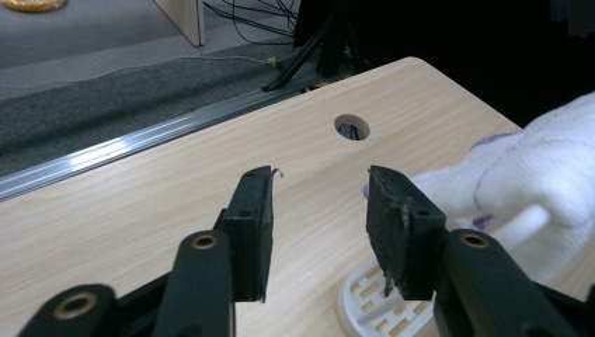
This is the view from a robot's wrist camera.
3D dist the surface at [404, 83] to the cloth at [533, 183]	0.418 m
larger camera distance the cloth at [533, 183] or the surface at [302, 319]	the surface at [302, 319]
nearer of the surface at [428, 66] and the surface at [518, 180]	the surface at [518, 180]
camera-to-surface at [404, 83] distance	0.494 m
